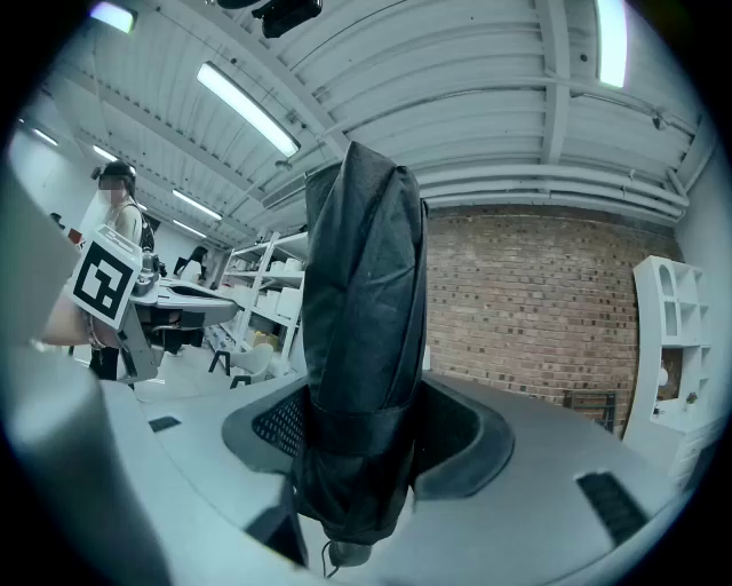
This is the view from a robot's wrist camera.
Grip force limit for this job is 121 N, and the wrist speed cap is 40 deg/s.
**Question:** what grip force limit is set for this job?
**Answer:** The grip force limit is 121 N.

**Question:** Please tell me the depth of the point at 230,224 as seen from the camera. [metres] Reply in plain English.
**Answer:** Somewhere near 3.64 m.

**Question:** Depth of the umbrella located at 363,354 from the viewer? [metres] Reply in plain English.
**Answer:** Maybe 0.07 m.

**Question:** Of the point at 241,274 and the point at 468,245, which is a longer way from the camera? Reply in plain English.
**Answer:** The point at 241,274 lies farther out.

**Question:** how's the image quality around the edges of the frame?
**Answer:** Fisheye distortion with dark, vignetted corners

**Question:** The point at 474,216 and the umbrella located at 363,354: distance? [metres] Reply in plain English.
**Answer:** ~1.85 m

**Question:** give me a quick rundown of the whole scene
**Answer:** A folded black umbrella is held upright between the dark gripper jaws, right in front of the camera. Behind it is a bright workshop-style room with a brick wall, white shelves and a white beamed ceiling. A couple of people are off to the left, one wearing headgear and standing near a black-and-white square tag.

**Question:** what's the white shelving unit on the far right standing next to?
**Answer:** It's standing next to the brick wall.

